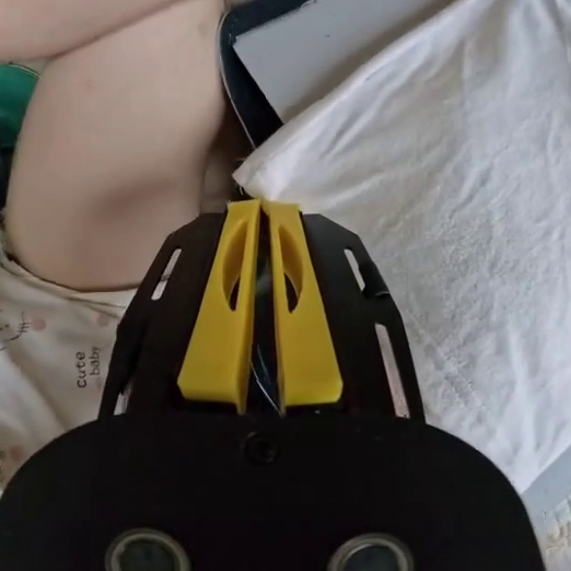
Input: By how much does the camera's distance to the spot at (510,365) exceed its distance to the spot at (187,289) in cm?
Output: 4.8 cm
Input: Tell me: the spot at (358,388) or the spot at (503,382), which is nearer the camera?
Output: the spot at (358,388)
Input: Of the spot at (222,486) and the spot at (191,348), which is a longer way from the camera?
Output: the spot at (191,348)
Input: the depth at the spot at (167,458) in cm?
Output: 4.9 cm
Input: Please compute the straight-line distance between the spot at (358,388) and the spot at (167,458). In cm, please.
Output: 4.1 cm
